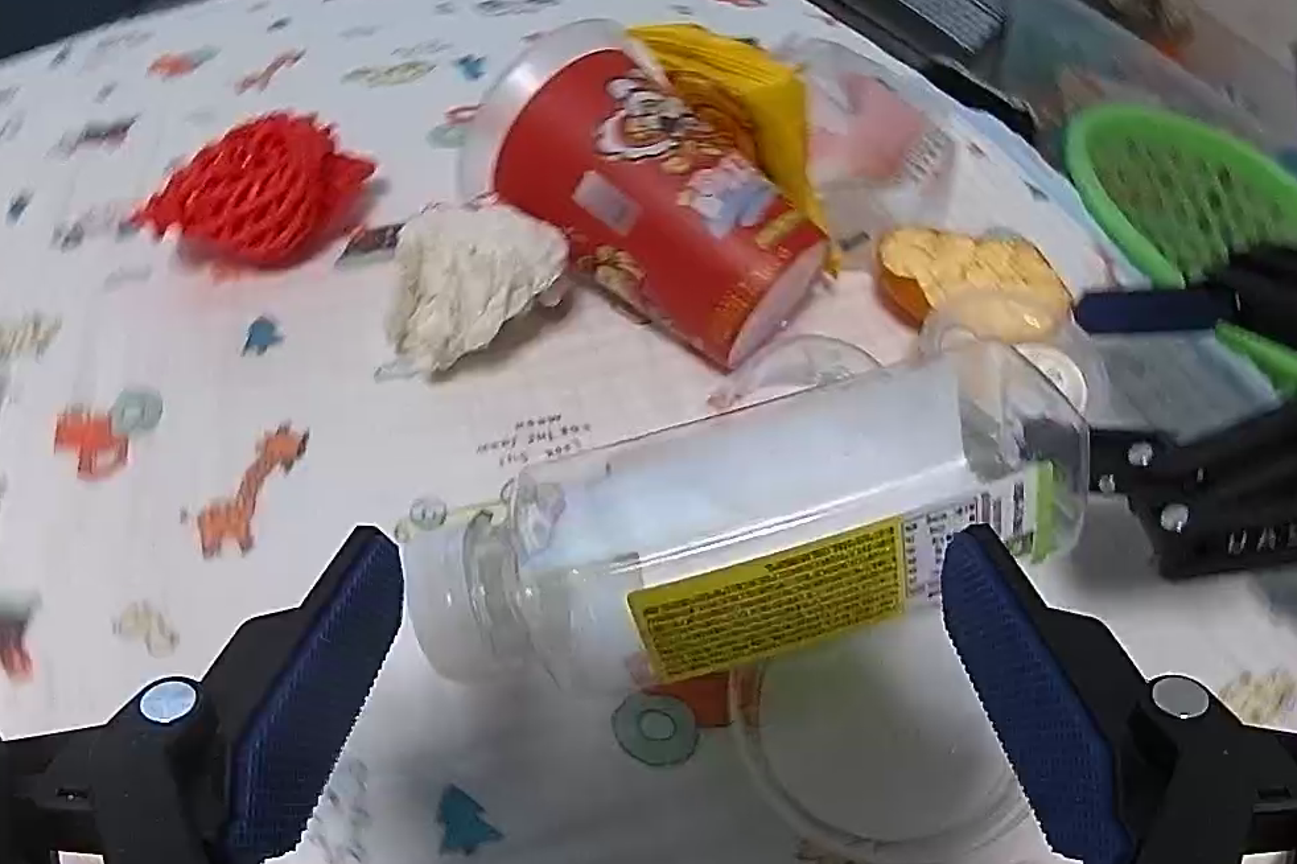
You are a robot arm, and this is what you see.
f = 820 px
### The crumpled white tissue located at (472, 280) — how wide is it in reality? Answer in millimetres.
64 millimetres

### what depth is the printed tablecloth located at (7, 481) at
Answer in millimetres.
211 millimetres

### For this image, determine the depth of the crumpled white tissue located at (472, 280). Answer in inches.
9.7 inches

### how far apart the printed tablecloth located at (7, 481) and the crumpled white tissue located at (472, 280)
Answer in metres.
0.186 metres

